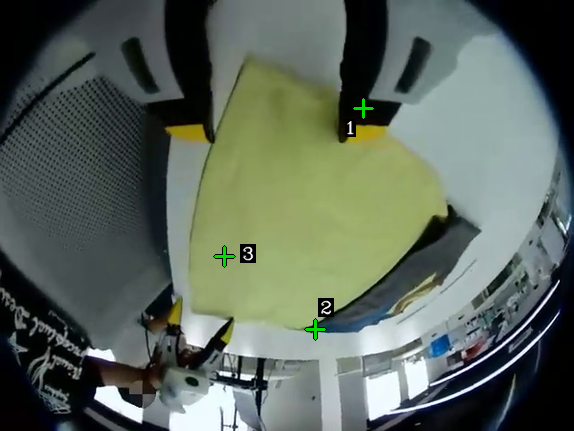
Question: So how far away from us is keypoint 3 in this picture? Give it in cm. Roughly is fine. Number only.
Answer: 20

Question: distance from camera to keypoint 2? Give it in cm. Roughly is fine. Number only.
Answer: 34

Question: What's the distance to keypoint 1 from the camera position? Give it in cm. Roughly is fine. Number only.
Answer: 7

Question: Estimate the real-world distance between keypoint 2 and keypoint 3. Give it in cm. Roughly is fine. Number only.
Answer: 27

